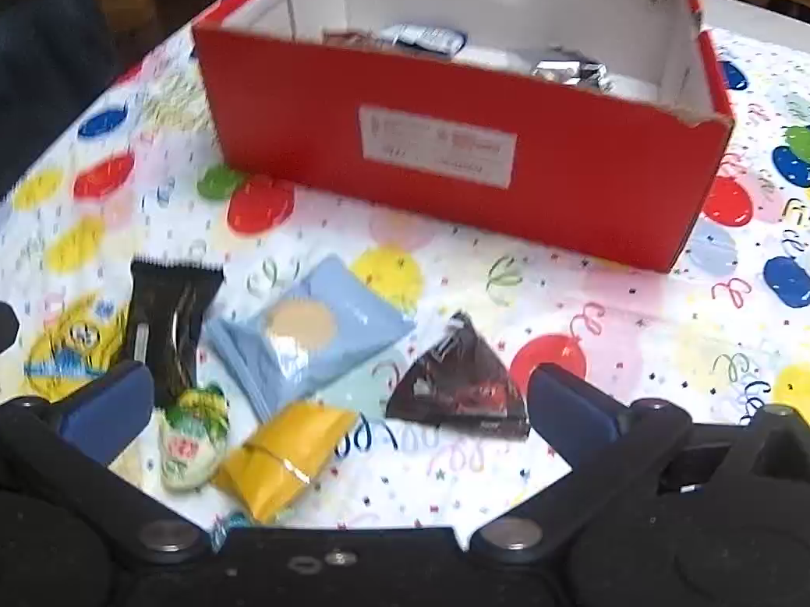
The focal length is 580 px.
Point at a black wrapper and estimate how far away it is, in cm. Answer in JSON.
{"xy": [172, 326], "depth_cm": 26.4}
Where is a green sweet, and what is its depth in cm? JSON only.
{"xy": [192, 435], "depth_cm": 23.7}
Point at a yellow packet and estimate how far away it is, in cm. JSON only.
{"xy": [285, 454], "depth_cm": 20.9}
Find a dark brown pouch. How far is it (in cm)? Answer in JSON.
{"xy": [461, 384], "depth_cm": 22.7}
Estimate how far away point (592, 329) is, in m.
0.270
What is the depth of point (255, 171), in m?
0.365
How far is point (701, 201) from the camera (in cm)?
24.4
